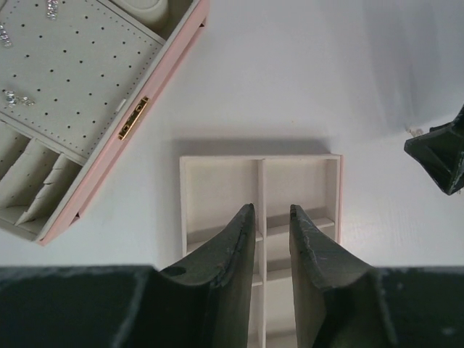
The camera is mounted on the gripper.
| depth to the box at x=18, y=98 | 213 mm |
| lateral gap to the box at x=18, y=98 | 176 mm left |
